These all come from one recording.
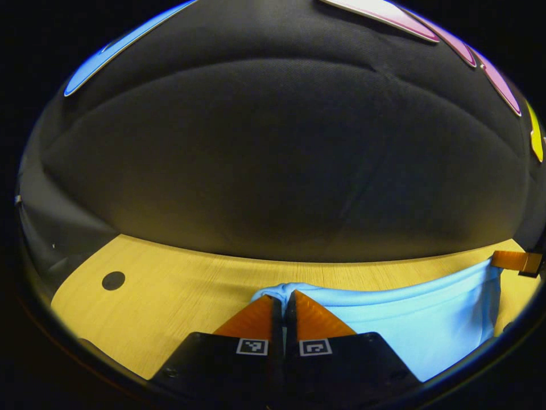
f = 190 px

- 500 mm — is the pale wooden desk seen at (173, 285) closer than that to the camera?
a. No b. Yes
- b.
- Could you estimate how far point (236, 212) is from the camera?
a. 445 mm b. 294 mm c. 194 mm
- c.
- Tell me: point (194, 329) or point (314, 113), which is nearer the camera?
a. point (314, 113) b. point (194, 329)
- a.
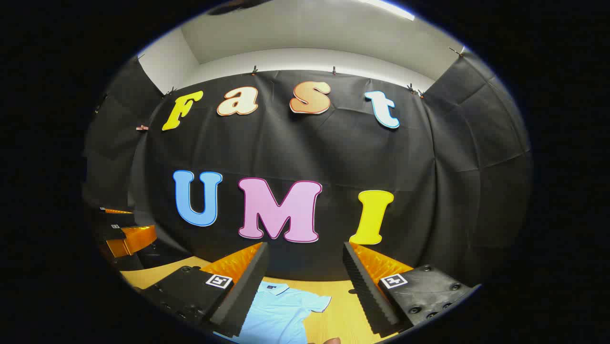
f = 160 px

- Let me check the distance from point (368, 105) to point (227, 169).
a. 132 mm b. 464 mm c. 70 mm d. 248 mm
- b.
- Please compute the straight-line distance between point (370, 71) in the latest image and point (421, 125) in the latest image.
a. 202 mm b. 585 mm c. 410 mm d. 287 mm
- d.
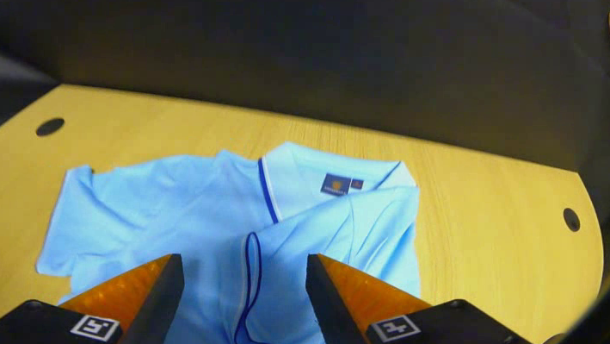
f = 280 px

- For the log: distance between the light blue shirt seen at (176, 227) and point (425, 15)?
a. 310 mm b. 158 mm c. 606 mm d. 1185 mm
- a.
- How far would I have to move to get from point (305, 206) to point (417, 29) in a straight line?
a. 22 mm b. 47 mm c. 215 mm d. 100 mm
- c.
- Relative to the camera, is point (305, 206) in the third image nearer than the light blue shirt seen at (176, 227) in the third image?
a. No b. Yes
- a.
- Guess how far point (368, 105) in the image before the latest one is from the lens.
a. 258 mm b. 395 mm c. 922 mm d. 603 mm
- b.
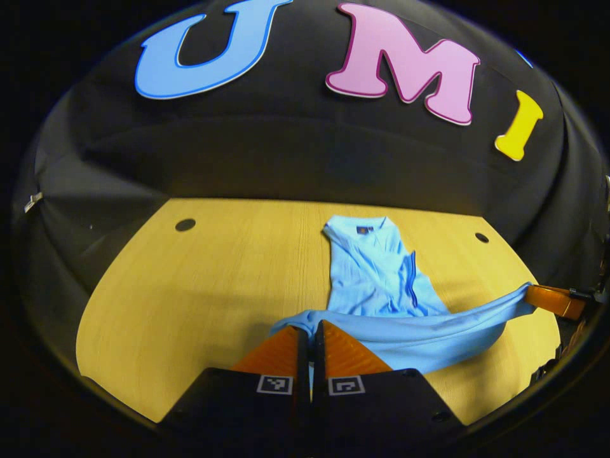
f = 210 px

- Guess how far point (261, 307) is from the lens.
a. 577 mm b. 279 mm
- b.
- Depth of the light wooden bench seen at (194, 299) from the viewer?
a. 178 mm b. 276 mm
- b.
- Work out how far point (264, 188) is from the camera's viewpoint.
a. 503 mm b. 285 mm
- a.
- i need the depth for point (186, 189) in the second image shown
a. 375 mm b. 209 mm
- a.
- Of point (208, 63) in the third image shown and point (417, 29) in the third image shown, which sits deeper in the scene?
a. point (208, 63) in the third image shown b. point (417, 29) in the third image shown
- a.
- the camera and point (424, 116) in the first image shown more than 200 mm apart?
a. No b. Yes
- a.
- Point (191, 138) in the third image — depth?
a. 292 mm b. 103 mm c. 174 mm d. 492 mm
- a.
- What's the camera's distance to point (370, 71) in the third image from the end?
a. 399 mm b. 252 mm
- a.
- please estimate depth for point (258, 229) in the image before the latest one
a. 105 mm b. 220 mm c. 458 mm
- b.
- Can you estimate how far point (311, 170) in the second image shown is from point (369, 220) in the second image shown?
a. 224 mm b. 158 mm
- a.
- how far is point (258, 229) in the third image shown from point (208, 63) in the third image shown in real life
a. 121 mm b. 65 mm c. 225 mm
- c.
